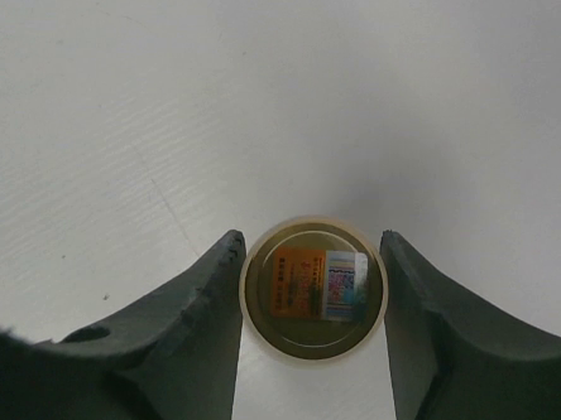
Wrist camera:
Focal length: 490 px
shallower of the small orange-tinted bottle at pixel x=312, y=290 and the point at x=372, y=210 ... the small orange-tinted bottle at pixel x=312, y=290
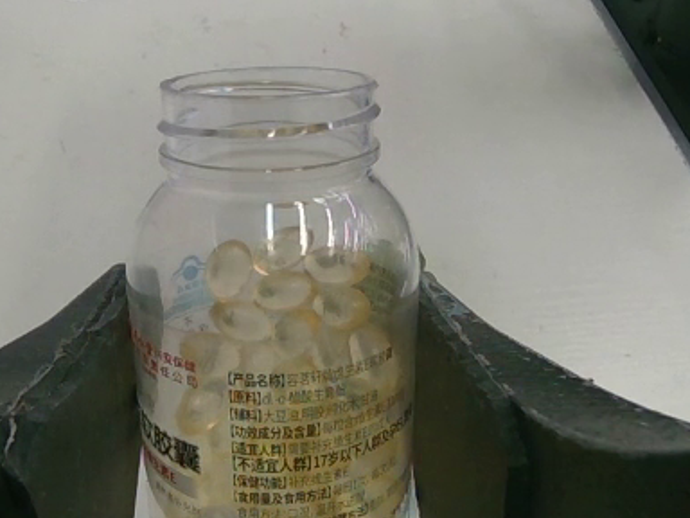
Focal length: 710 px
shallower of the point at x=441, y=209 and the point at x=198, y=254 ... the point at x=198, y=254
